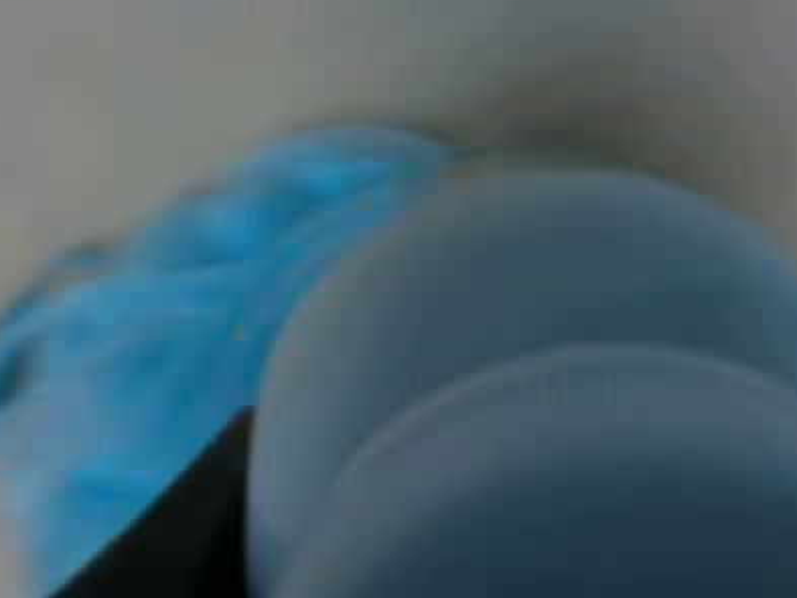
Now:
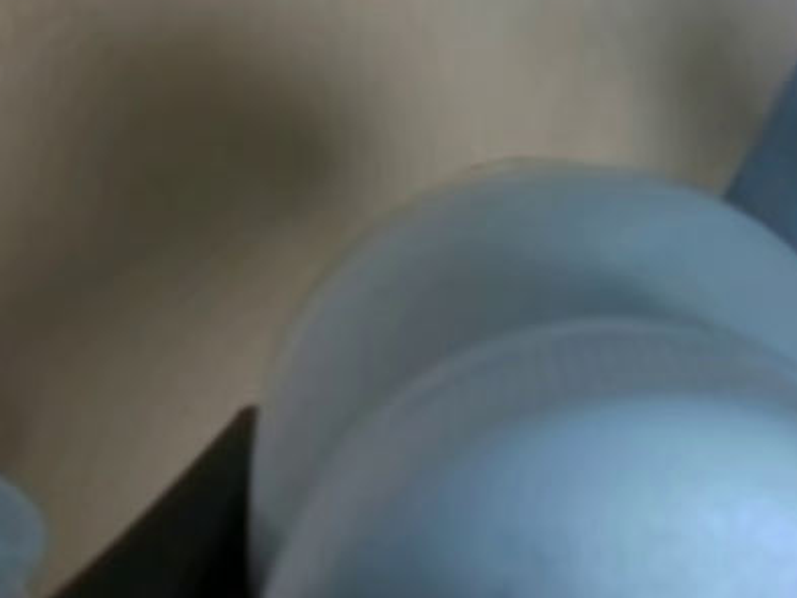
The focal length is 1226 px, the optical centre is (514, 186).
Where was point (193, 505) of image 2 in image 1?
on the gripper
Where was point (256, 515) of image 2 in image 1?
on the gripper
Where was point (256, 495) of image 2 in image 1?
on the gripper
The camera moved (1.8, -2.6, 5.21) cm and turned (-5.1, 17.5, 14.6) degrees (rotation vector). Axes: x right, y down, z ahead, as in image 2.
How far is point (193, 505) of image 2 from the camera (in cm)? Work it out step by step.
In image 1: it moves with the camera, so can't triangulate
Depth by eye ≈ 9.9 cm
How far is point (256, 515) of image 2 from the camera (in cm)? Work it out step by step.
In image 1: it moves with the camera, so can't triangulate
Depth by eye ≈ 10.1 cm
